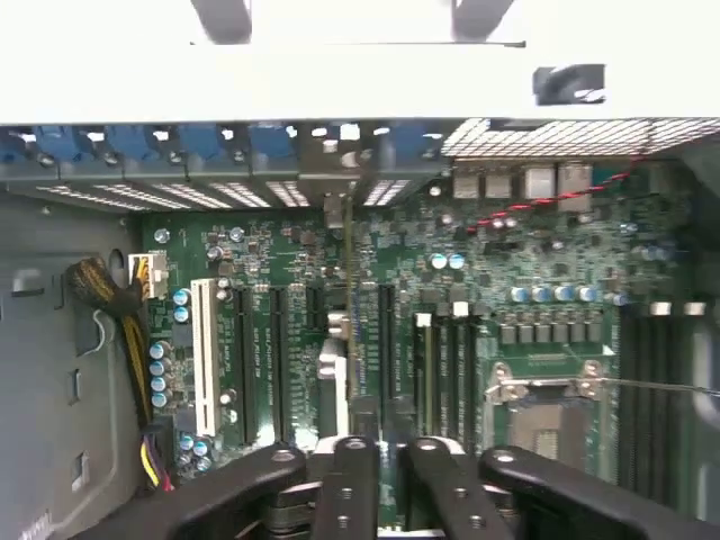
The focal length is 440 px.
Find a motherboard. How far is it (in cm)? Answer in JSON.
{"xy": [453, 314], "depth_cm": 24.0}
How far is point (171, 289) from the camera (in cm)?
24.9
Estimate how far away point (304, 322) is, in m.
0.254
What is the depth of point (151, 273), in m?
0.226
